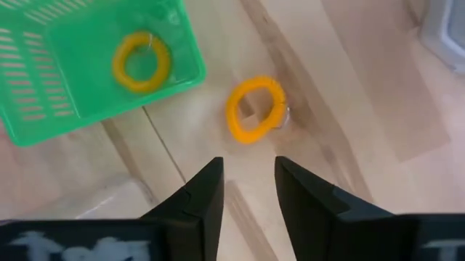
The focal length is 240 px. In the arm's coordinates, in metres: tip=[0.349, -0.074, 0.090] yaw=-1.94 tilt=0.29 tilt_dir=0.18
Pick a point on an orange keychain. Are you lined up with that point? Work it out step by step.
Orange keychain: at (254, 111)
Spot straight below the gripper: (261, 139)
Offset right in the image ≈ -0.006 m
Offset up in the image ≈ 0.022 m
Image right, in the arm's axes = (cos(yaw), sin(yaw)) = (cos(-1.94), sin(-1.94)) = (-0.361, -0.933)
Image up, in the arm's axes = (-sin(yaw), cos(yaw)) = (0.933, -0.361)
Move = offset right · image right + offset up · image up = -0.006 · (-0.361, -0.933) + 0.022 · (0.933, -0.361) = (0.023, -0.002) m
New position = tip + move = (0.349, -0.074) + (0.023, -0.002) = (0.372, -0.076) m
Distance to move = √(0.023² + (-0.002)²) = 0.023 m
Lined up (within 0.02 m)? 0.023 ≥ 0.02, so no
